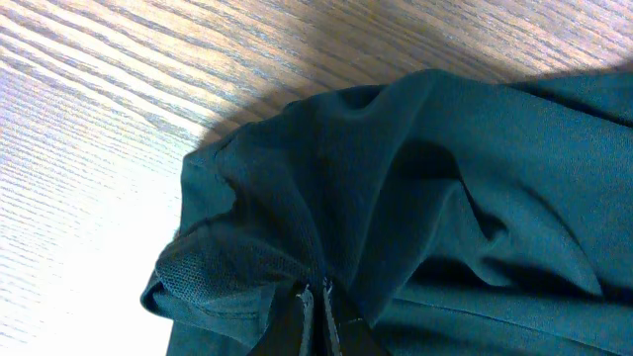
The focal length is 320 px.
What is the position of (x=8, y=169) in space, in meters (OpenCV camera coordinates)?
(-0.191, -0.005, 0.195)

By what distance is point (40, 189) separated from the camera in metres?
0.198

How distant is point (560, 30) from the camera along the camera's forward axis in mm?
190

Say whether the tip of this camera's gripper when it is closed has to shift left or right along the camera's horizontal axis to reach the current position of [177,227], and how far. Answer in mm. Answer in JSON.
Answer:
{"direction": "left", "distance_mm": 90}

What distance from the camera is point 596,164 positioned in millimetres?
204

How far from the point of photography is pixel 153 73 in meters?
0.187

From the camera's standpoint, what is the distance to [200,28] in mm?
183

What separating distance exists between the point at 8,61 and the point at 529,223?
0.327m

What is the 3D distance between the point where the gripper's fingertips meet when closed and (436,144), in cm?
13.8

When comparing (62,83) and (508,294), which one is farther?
(508,294)

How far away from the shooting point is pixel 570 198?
207mm

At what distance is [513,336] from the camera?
0.218 meters

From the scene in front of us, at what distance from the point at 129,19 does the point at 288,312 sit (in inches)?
7.57

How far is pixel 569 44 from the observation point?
7.55 inches

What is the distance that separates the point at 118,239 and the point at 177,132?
0.082m

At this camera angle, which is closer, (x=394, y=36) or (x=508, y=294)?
(x=394, y=36)

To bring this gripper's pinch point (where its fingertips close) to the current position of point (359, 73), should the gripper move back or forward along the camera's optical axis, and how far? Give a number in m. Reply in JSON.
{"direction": "forward", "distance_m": 0.096}

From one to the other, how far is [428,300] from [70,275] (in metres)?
0.236

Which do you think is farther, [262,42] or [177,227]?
[177,227]

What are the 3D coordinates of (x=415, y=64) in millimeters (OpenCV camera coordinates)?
(58, -68, 191)

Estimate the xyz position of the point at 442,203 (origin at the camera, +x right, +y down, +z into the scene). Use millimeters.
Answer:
(77, 15, 201)

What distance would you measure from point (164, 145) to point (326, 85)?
0.105 m

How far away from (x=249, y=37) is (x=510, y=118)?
16.4 cm

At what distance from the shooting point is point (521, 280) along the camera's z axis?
21.3 centimetres

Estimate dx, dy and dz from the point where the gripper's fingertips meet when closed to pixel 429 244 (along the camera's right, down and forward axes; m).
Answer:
(0.071, 0.008, 0.108)
